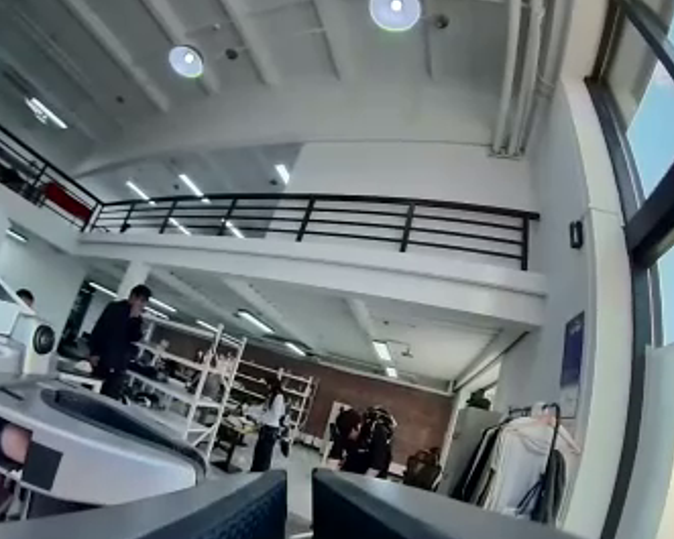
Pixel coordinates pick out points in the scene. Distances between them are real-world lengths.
Prompt: How far apart, point to point, are the spot at (192, 241) and the spot at (432, 198)? Round it. Tell me briefly.
Response: approx 322 cm

Prompt: Would you say the spot at (373, 222) sits under 190 cm away from the camera?
Response: No

Prompt: Is the separation between the spot at (432, 198) and the camera under 500 cm?
Response: Yes

Prompt: The spot at (422, 220) — depth? Round it. Tell me briefly.
Response: Its depth is about 376 cm.

Prompt: depth of the spot at (192, 241)
Round it. Tell me briefly.
Response: About 400 cm.

Prompt: Need to know the nearer one: the spot at (487, 241) or the spot at (328, 188). Tell me briefly.
Response: The spot at (487, 241).

Prompt: In this picture, how far from the camera is the spot at (528, 100)? Round it. Tell me briefly.
Response: About 321 cm from the camera.

Prompt: How much distance lies between the spot at (528, 100) and the spot at (422, 220), point to point? Round it. Tell me briefly.
Response: It's about 192 cm.

